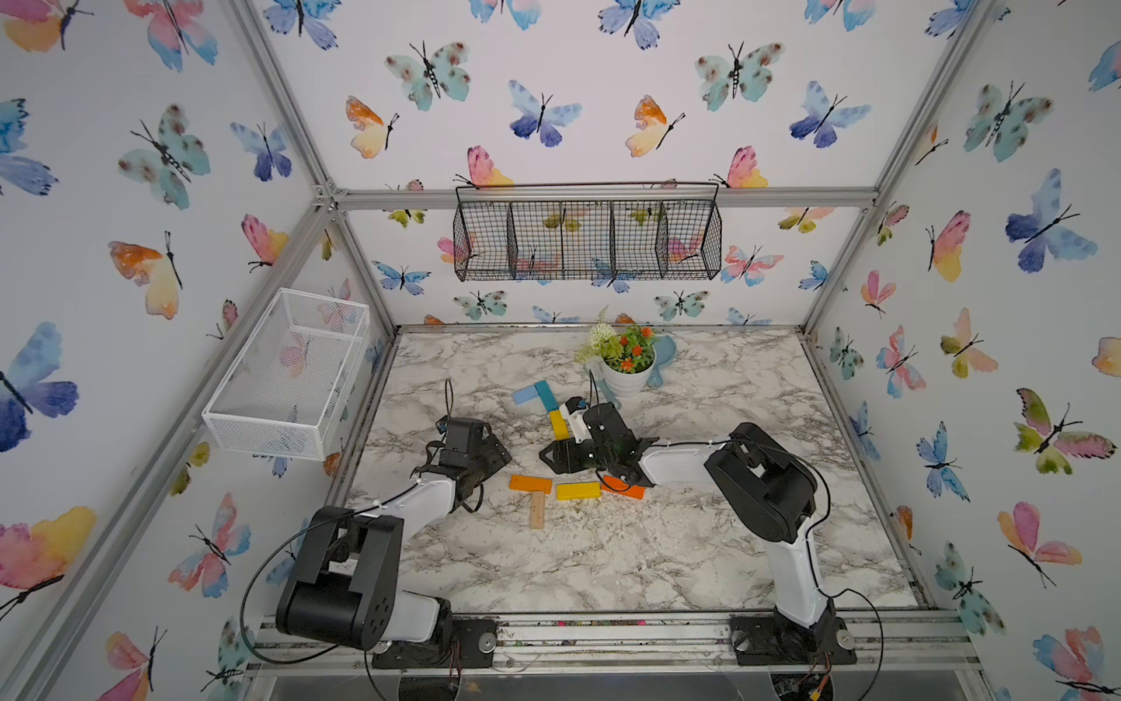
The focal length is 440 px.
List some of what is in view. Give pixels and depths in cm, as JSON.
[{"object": "orange block", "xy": [516, 482], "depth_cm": 93.8}, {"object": "aluminium base rail", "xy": [793, 644], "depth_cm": 65.2}, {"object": "natural wood block", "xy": [536, 519], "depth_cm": 88.3}, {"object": "artificial green orange plant", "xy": [632, 351], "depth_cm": 98.4}, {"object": "white flower pot", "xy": [629, 385], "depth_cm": 103.6}]
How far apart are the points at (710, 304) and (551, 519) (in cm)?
72.0
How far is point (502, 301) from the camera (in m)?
1.219
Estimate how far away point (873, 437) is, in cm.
102.2
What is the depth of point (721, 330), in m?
1.242
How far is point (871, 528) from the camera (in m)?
0.887
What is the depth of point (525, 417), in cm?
105.1
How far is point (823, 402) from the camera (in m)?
1.082
